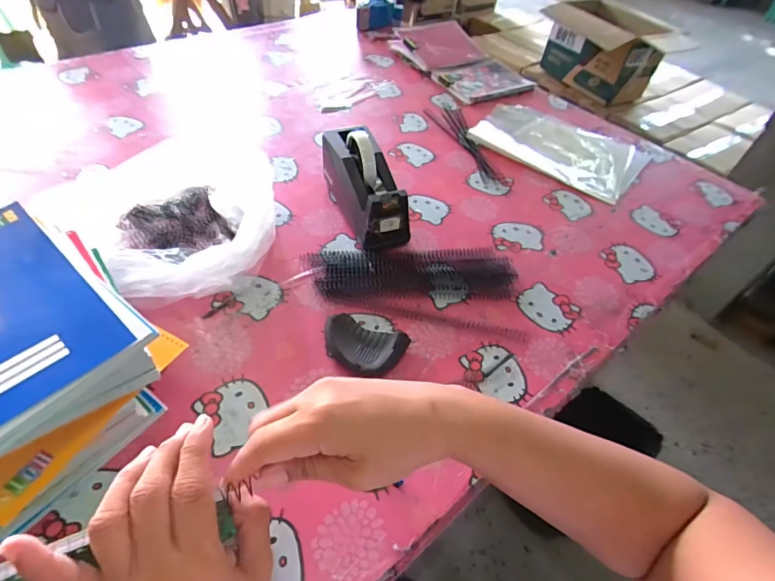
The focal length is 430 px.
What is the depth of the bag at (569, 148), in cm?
89.4
